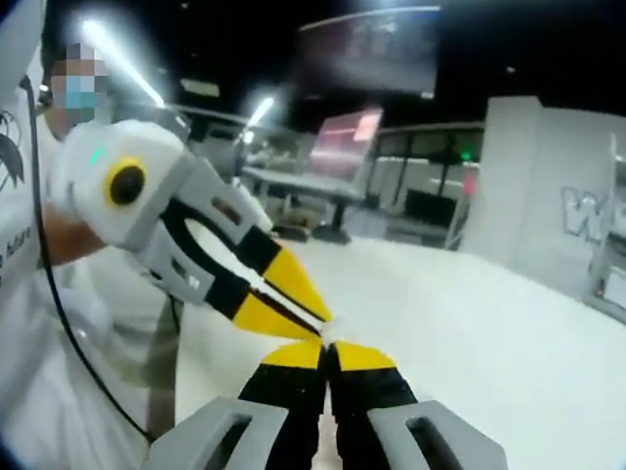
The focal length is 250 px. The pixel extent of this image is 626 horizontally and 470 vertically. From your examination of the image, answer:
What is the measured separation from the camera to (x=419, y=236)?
2.40 metres

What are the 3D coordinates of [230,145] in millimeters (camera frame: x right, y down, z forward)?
(-1673, -1784, 4515)

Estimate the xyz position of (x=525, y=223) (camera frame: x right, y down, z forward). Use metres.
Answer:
(2.221, -0.101, 1.877)

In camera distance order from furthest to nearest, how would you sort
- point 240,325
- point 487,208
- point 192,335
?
point 487,208
point 192,335
point 240,325

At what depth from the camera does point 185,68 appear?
3073 millimetres

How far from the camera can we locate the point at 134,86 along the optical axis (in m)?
3.18

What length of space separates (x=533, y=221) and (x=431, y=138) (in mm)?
2332

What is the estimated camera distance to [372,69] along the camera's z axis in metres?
0.58

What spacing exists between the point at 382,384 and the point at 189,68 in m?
4.68

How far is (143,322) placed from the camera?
1.450ft

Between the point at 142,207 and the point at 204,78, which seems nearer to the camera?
the point at 142,207

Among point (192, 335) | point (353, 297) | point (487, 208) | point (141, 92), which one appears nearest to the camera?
point (192, 335)

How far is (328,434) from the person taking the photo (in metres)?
0.11

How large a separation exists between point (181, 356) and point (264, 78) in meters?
4.39

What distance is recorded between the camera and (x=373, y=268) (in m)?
0.48

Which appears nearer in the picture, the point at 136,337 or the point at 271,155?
the point at 136,337

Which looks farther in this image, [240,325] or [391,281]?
[391,281]

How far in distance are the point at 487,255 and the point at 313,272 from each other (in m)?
2.63

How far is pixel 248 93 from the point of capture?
403.2cm

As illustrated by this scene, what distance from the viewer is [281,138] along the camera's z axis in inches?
180.59

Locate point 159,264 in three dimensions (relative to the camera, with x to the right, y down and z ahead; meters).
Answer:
(-0.100, 0.020, 0.137)

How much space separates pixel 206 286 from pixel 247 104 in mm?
5245

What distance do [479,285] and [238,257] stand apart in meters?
0.61
